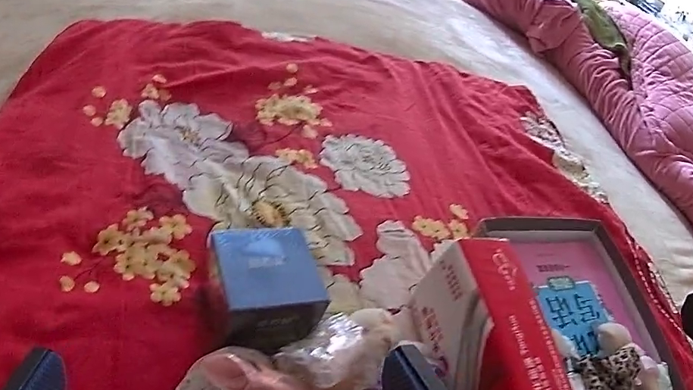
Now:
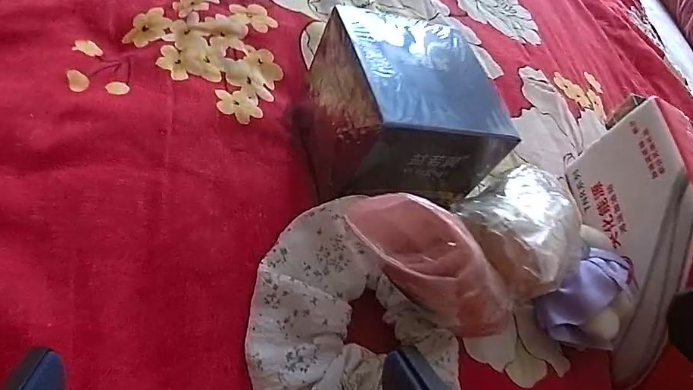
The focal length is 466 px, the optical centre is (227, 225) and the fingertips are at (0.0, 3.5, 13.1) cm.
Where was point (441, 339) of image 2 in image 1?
out of view
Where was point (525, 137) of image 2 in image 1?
[371, 282]
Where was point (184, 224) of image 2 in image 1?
[132, 370]
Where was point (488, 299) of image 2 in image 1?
out of view
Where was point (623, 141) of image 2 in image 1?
[436, 276]
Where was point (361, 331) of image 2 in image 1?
out of view
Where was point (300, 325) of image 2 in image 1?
out of view
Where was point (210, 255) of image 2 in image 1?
[148, 386]
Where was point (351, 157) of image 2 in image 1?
[224, 324]
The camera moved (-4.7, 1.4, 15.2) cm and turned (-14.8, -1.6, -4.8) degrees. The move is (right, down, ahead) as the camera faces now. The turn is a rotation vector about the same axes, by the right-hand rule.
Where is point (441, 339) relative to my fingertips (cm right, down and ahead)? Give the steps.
Same point in image 1: out of view, so can't triangulate
Estimated depth ≈ 16.8 cm
Right of the camera ≈ 8.5 cm
Down from the camera ≈ 4.5 cm
From the fingertips = (right, down, depth) - fingertips = (8.5, 4.5, 16.8) - (0.0, 3.5, 13.1) = (8.5, 1.0, 3.7) cm
Between the fingers? no
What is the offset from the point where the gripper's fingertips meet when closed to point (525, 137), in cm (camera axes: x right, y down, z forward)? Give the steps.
Same point in image 1: (371, 282)
Lens distortion: too large to triangulate
Estimated depth ≈ 24.7 cm
Right of the camera ≈ 18.8 cm
Down from the camera ≈ -5.6 cm
From the fingertips = (right, down, depth) - fingertips = (18.8, -5.6, 24.7) - (0.0, 3.5, 13.1) = (18.8, -9.1, 11.6) cm
Between the fingers? no
